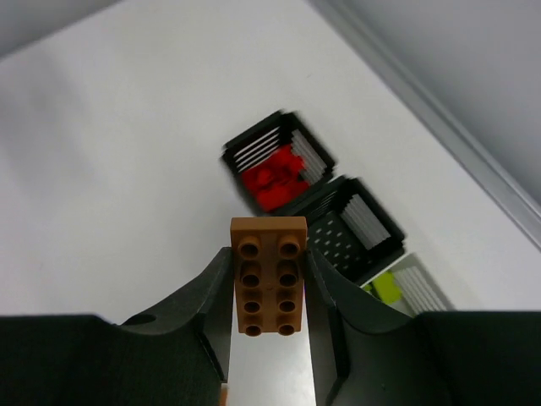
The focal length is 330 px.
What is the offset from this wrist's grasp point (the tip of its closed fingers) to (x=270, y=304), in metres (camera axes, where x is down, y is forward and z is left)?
(0.024, 0.007, 0.000)

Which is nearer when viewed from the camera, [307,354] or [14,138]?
[307,354]

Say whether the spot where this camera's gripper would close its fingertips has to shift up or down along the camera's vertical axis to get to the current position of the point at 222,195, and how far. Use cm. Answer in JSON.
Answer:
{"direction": "up", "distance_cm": 3.5}

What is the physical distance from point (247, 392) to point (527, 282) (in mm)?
336

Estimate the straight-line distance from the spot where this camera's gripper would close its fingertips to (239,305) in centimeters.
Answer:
2.9

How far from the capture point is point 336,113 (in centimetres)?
43.9

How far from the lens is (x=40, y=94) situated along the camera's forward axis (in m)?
0.45

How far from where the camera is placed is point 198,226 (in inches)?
15.47

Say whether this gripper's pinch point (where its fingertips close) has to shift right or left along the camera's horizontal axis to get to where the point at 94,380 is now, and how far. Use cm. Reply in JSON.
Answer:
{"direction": "left", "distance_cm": 1.8}

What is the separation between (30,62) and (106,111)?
0.469ft

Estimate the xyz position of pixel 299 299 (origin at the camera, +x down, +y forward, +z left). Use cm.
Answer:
(4.2, 15.4, -1.1)

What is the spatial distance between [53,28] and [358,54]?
502 millimetres

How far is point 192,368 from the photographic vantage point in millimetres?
66

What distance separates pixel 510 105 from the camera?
1.233ft

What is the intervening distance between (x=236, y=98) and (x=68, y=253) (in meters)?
0.28

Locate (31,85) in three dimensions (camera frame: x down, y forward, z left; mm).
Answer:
(-166, 450, 335)

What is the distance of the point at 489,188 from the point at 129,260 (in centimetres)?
44.6

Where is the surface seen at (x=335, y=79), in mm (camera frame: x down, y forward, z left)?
(-176, 455, -80)

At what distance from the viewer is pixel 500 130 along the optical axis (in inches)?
15.92

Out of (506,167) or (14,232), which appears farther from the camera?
(506,167)

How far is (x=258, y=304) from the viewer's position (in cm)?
15.5

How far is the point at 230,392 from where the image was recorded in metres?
0.34

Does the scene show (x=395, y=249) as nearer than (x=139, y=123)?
Yes

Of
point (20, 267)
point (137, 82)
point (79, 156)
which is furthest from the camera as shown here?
point (137, 82)

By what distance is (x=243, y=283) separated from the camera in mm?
143

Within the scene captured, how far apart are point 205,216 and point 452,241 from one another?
0.29 metres

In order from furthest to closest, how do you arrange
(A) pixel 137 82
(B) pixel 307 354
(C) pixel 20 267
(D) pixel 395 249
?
1. (A) pixel 137 82
2. (C) pixel 20 267
3. (B) pixel 307 354
4. (D) pixel 395 249
